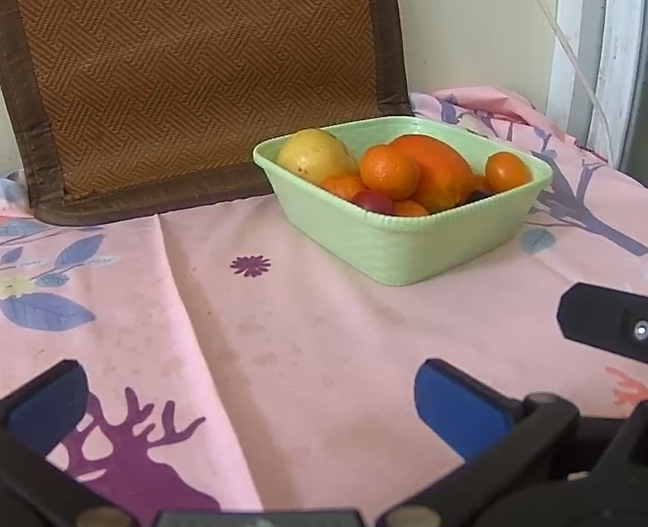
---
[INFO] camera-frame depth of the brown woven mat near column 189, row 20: 413 millimetres
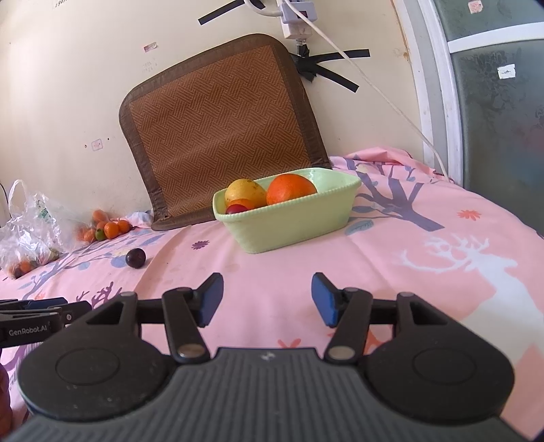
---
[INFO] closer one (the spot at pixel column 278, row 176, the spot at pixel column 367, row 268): The spot at pixel column 367, row 268
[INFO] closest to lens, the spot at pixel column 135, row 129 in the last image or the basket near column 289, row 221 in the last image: The basket near column 289, row 221 in the last image
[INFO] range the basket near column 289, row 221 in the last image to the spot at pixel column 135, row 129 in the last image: 417 millimetres
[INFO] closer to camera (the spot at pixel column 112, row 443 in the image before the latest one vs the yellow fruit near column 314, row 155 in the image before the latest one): The spot at pixel column 112, row 443 in the image before the latest one
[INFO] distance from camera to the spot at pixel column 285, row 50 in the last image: 412 millimetres
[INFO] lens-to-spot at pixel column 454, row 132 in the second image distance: 361 millimetres
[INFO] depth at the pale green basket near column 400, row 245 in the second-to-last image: 284 millimetres
